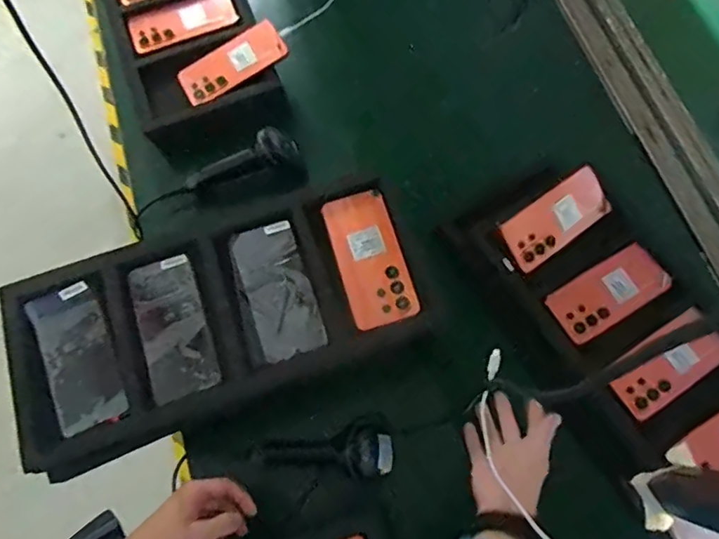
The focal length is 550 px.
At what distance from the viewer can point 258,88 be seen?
85.1cm

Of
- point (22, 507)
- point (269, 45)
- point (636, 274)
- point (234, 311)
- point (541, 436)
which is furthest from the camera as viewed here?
point (22, 507)

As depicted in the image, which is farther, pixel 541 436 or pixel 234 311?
pixel 234 311

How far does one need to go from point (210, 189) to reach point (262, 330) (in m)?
0.281

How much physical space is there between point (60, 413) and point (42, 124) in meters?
1.500

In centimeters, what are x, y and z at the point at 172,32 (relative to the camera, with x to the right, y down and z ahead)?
(-30.6, -38.8, 91.2)

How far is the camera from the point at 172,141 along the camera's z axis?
84.2cm

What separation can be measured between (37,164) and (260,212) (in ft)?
4.819

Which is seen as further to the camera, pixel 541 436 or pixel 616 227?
pixel 616 227

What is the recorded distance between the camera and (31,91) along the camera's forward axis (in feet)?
5.876

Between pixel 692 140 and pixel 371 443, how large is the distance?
712mm

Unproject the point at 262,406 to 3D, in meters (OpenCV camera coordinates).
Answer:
(-0.115, 0.163, 0.660)

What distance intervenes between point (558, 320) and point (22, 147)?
5.794 feet

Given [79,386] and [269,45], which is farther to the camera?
[269,45]

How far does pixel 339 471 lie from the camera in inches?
26.88

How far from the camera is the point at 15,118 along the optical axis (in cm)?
176.9

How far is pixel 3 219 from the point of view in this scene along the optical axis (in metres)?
1.802

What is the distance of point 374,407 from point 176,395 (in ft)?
0.777

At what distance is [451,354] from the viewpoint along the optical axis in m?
0.692

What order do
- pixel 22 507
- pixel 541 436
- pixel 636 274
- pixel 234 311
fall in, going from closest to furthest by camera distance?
pixel 541 436, pixel 234 311, pixel 636 274, pixel 22 507

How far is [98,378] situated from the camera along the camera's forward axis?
0.629 m

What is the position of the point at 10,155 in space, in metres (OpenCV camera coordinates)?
(-1.104, -0.361, 1.782)

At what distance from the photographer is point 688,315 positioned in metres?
0.740
